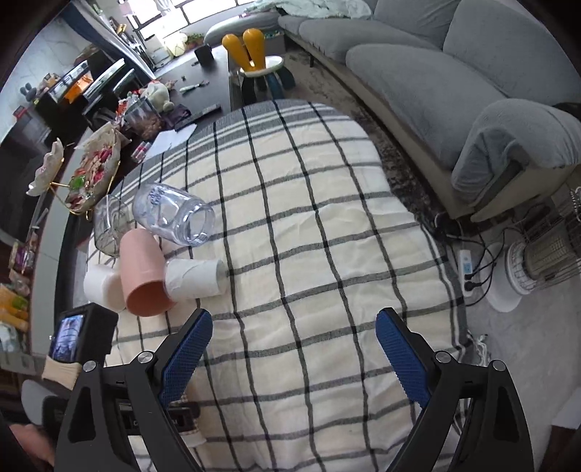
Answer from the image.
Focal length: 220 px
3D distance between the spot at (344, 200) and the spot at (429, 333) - 183 millimeters
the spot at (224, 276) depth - 248 millimeters
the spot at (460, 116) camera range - 375 millimeters
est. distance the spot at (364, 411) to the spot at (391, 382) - 42 millimeters
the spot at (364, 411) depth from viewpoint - 178 millimeters
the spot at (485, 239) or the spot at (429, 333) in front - the spot at (429, 333)
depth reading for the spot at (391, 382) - 183 millimeters
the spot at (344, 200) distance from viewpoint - 263 millimeters
